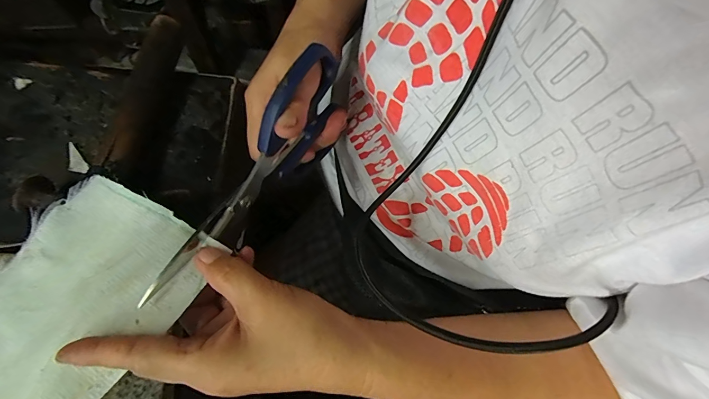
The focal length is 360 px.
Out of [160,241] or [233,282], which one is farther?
[160,241]

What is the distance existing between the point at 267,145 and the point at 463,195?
13.0 centimetres

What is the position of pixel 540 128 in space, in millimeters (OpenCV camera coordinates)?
(94, -36, 183)

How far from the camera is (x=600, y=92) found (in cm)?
15.1

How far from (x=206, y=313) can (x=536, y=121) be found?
0.715 ft

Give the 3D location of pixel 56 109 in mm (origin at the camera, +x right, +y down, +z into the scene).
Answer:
(-251, -76, 306)

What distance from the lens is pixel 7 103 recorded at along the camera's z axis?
0.309 metres

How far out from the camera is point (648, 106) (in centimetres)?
13.8

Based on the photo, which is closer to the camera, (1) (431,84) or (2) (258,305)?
(2) (258,305)

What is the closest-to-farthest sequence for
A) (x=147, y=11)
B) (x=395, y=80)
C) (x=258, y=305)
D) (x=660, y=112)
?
(x=660, y=112) → (x=258, y=305) → (x=395, y=80) → (x=147, y=11)

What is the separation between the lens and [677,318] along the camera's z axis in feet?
0.548

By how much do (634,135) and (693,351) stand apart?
0.100 m

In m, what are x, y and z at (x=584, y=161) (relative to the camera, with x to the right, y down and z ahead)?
(0.108, -0.018, 0.170)

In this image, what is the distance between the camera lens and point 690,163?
0.133 meters

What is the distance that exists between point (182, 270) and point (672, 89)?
249mm

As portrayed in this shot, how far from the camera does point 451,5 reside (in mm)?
191

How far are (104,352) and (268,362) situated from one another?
0.083 m

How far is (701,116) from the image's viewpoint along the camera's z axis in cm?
12.7

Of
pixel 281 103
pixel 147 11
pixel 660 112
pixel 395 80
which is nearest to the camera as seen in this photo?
pixel 660 112

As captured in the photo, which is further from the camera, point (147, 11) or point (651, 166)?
point (147, 11)

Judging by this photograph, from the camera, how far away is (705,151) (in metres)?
0.129

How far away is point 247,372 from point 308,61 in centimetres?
17.8

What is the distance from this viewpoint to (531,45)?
6.56 inches
